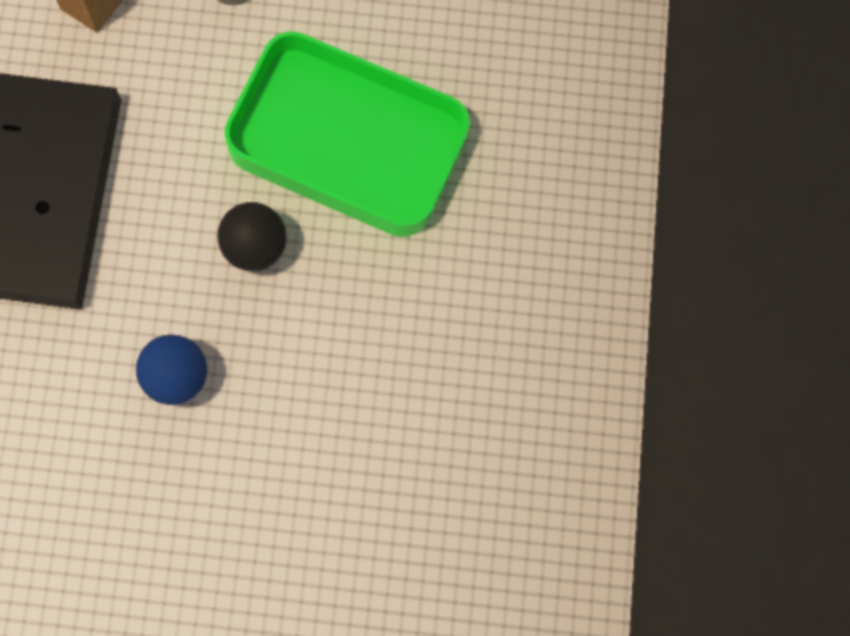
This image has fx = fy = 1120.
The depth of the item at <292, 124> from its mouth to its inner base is 25 millimeters.
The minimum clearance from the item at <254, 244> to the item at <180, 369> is 71 millimeters.
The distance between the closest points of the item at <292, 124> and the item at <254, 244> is 30 millimeters.
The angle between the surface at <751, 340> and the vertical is 0°.
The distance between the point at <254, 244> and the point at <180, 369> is 116 millimeters.
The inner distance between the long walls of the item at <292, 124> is 115 millimeters.
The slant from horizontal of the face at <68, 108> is 0°.
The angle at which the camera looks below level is 75°.
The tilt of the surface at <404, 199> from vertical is 90°.
